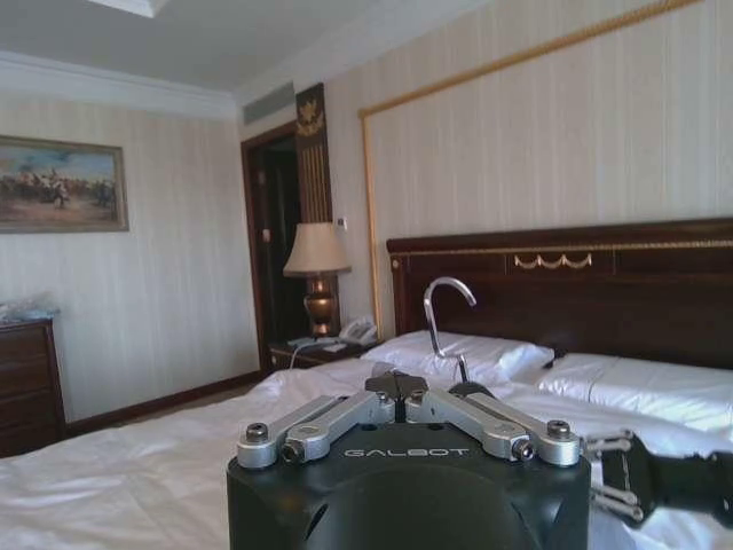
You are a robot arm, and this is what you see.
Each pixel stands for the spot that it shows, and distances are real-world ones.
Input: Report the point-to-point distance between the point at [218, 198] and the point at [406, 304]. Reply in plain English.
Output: Roughly 2.09 m in a straight line.
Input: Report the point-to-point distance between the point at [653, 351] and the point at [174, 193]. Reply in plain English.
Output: Roughly 3.38 m in a straight line.
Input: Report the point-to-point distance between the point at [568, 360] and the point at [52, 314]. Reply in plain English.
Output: Roughly 2.80 m in a straight line.
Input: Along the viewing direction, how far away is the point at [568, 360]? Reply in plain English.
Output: I'd estimate 1.80 m.
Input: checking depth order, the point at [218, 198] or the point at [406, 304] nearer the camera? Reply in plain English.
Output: Pretty sure it's the point at [406, 304].
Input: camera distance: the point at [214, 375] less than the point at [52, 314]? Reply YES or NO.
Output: NO
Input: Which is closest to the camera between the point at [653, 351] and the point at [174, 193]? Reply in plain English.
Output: The point at [653, 351].
